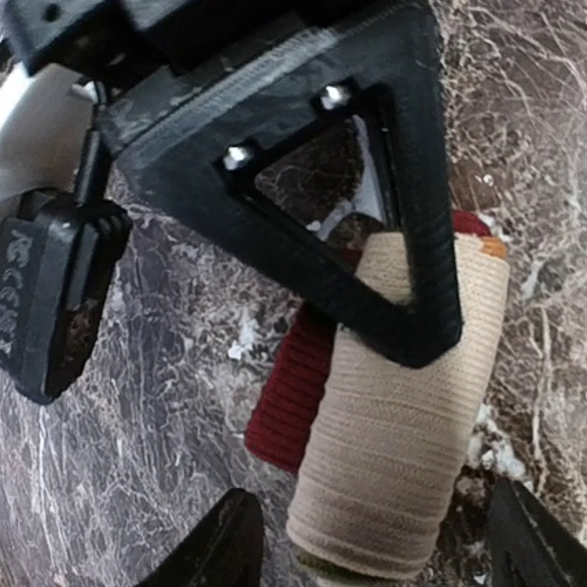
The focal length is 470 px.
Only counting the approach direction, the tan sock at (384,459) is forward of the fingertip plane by 1.3 centimetres.
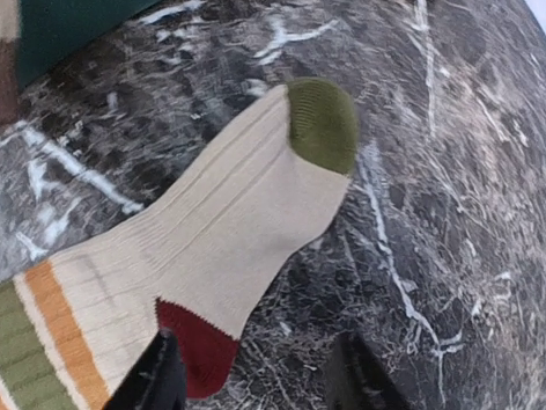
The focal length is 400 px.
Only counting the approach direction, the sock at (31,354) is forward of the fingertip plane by 5.0 centimetres.
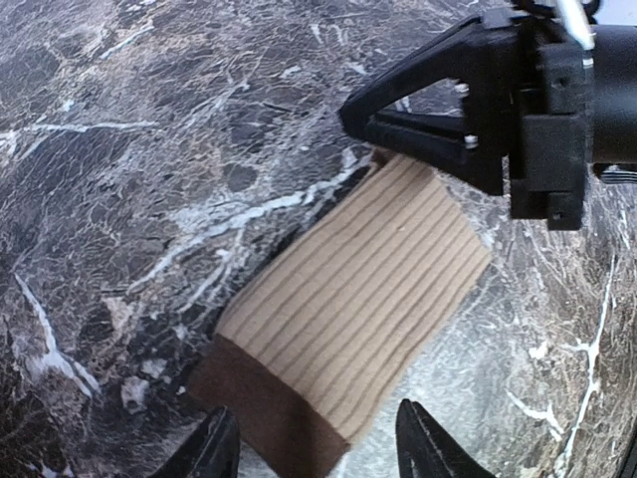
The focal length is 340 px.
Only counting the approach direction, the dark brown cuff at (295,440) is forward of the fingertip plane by 1.6 centimetres.
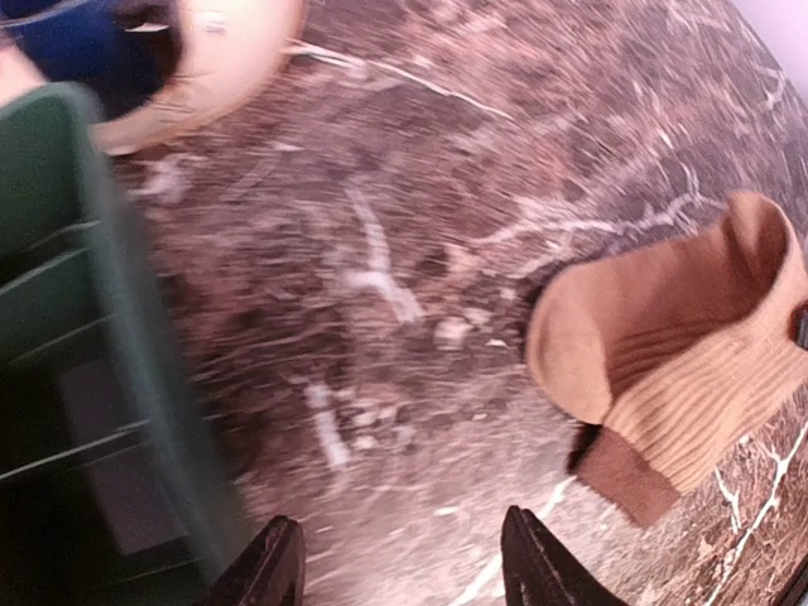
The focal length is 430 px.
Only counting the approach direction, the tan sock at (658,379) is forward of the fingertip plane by 8.5 centimetres.
